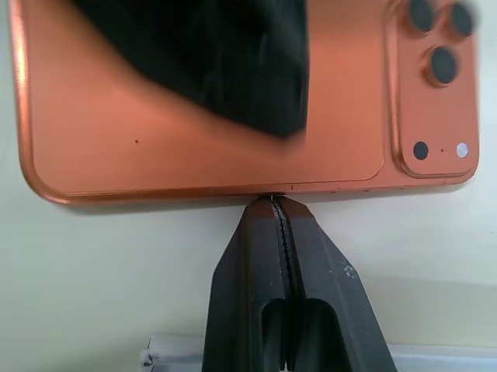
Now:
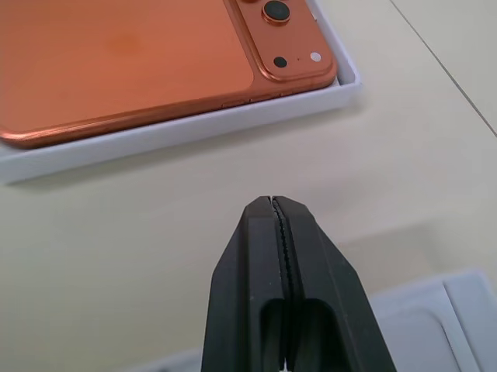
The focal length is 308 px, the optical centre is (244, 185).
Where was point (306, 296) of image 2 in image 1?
on the gripper
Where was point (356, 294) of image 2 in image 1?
on the gripper
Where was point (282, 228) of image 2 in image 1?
on the gripper
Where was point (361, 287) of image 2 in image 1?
on the gripper
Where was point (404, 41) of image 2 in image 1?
out of view
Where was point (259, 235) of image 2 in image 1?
on the gripper
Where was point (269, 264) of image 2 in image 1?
on the gripper
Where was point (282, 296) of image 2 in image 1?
on the gripper
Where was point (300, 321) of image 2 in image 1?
on the gripper
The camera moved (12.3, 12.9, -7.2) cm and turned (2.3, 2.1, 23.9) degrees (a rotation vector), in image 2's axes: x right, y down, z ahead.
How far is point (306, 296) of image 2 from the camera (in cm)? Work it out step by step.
In image 1: it moves with the camera, so can't triangulate
Depth by eye ≈ 5.9 cm
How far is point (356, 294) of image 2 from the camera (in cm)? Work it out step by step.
In image 1: it moves with the camera, so can't triangulate
Depth by eye ≈ 6.2 cm
